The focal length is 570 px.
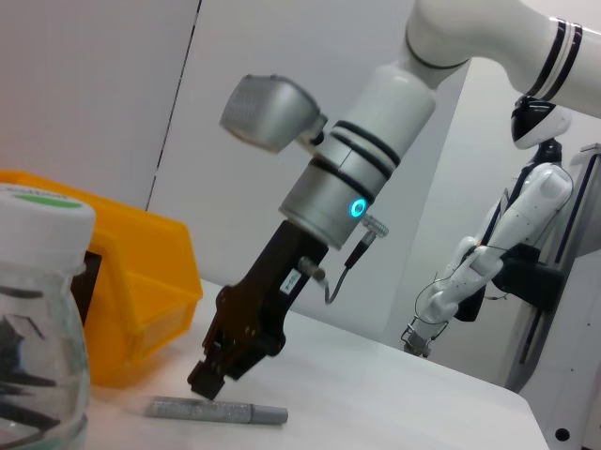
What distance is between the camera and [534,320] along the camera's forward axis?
1.973m

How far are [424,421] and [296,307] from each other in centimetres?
31.8

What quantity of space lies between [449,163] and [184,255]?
216.3 centimetres

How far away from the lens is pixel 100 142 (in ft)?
2.389

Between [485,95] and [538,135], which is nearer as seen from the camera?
[538,135]

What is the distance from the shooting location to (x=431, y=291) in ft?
6.762

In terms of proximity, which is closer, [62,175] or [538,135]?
[62,175]

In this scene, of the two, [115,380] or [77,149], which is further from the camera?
[77,149]

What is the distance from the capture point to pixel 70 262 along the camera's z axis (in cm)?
16.7

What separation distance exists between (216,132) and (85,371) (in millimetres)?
710

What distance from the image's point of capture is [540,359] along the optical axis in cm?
192.8

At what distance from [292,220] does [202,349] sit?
202mm

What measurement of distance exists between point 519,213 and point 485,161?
71.0cm

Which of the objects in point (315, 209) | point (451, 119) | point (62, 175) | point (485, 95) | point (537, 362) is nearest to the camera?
point (315, 209)

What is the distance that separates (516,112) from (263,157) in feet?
4.856

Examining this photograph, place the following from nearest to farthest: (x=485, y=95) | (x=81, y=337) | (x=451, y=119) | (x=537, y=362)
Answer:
(x=81, y=337) → (x=451, y=119) → (x=537, y=362) → (x=485, y=95)

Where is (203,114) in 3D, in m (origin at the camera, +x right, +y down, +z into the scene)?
(-0.138, -0.171, 0.868)

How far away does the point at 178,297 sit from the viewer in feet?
1.787

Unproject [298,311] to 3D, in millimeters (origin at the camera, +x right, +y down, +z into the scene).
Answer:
(5, 126, 852)

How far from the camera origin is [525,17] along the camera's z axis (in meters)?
0.456

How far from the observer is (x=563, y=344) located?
189.8cm

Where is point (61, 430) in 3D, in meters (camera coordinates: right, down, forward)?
(-0.068, 0.060, 0.170)

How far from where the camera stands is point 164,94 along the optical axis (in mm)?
843
